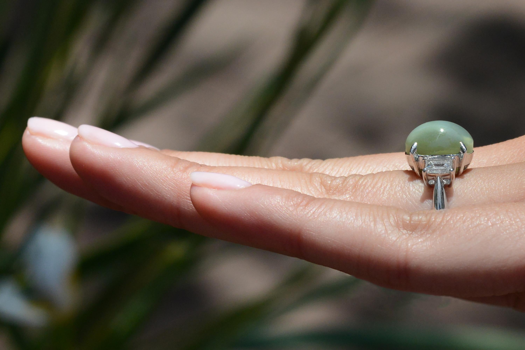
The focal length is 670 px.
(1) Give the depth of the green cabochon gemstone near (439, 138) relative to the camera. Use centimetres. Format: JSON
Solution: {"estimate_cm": 14}
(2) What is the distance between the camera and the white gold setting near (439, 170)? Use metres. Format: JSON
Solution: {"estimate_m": 0.14}
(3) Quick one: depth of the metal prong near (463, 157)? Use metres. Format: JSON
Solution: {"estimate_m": 0.14}
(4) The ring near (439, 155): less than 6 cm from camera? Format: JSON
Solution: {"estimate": false}
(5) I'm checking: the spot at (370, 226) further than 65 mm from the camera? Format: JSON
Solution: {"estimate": true}
